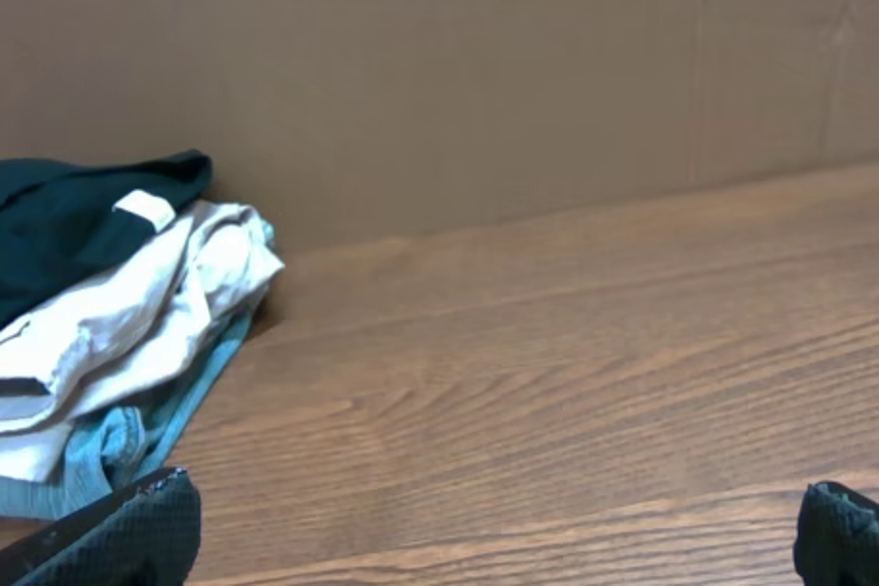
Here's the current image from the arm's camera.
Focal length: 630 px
In this image, the white garment at 108,340 sits on the gripper's left.
In this image, the black garment at 6,230 sits on the gripper's left.
Looking through the camera, the black garment at 6,230 is about 34.7 centimeters away.
Looking down the gripper's axis, the fingertips are behind the white garment at 108,340 by 23.1 centimeters.
